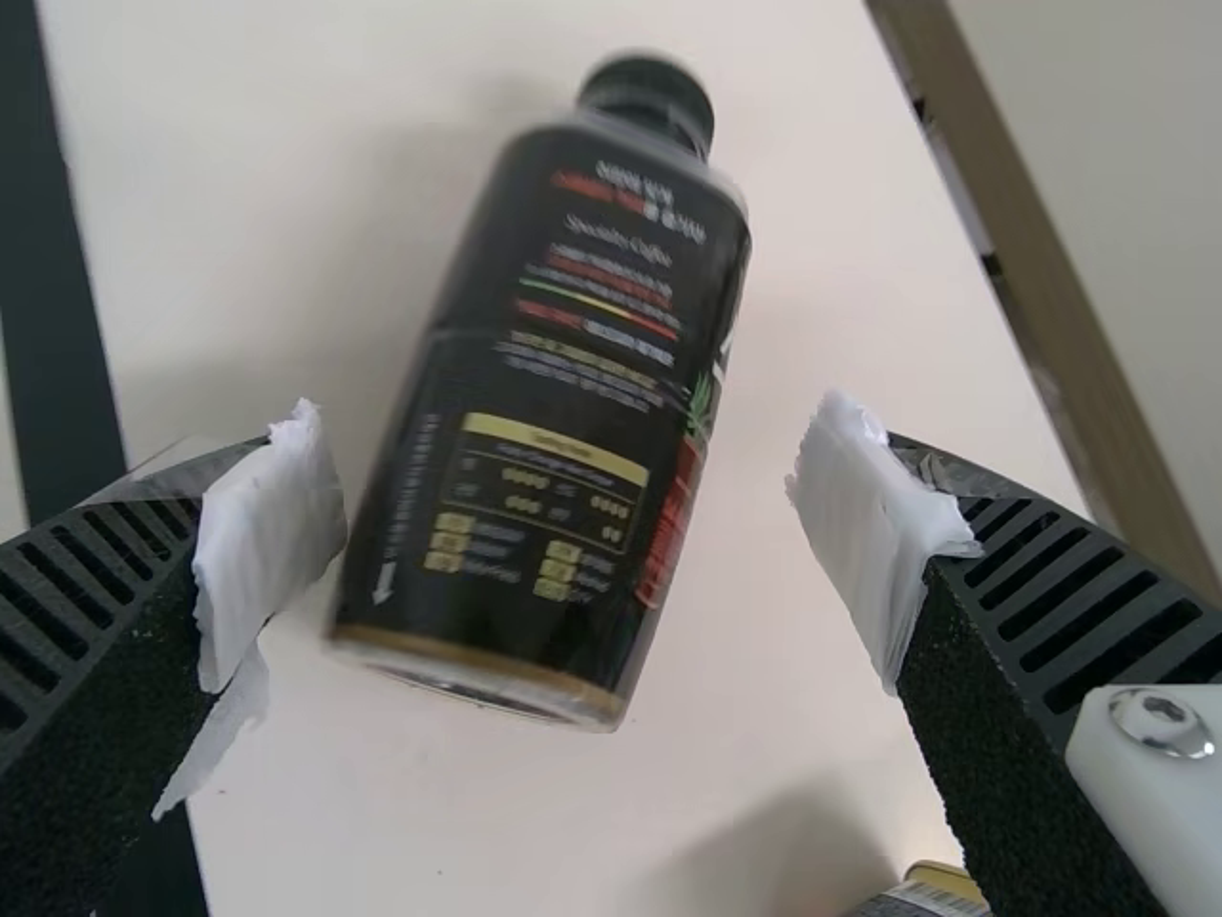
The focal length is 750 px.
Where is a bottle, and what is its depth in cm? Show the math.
Pixel: (552, 411)
Endpoints: (426, 335), (712, 424)
Apparent size = √((712 − 426)² + (424 − 335)²) = 300 px
True size ≈ 5.5 cm
Depth = focal length × true size ÷ apparent size = 750 × 5.5 ÷ 300 = 13.8 cm
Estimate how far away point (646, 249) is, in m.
0.140
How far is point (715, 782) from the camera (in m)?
0.201
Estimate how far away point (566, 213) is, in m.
0.139
